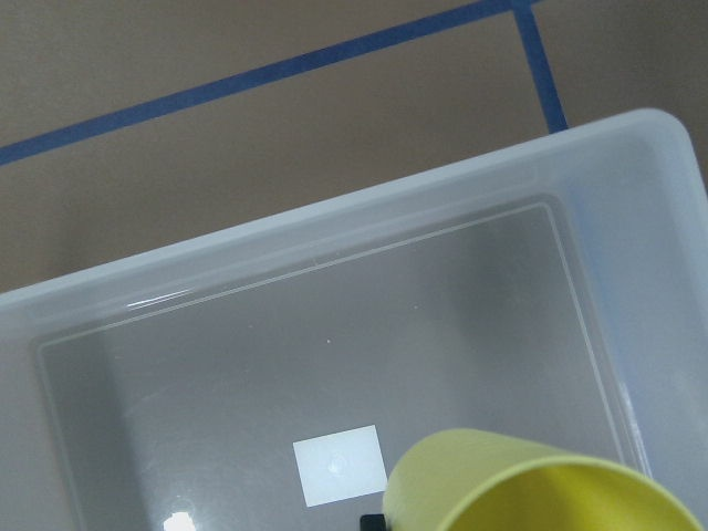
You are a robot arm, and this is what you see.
In this image, the depth of the surface at x=104, y=475 is roughly 279mm.
The depth of the surface at x=116, y=268 is 186mm.
Taking depth into account, the surface at x=116, y=268 and the surface at x=576, y=236 are 217mm apart.
distance from the surface at x=197, y=233 to the surface at x=558, y=64 is roughly 214mm
The surface at x=197, y=233 is at a depth of 281mm.
The actual distance between the surface at x=185, y=35 and the surface at x=513, y=332 is close to 240mm.
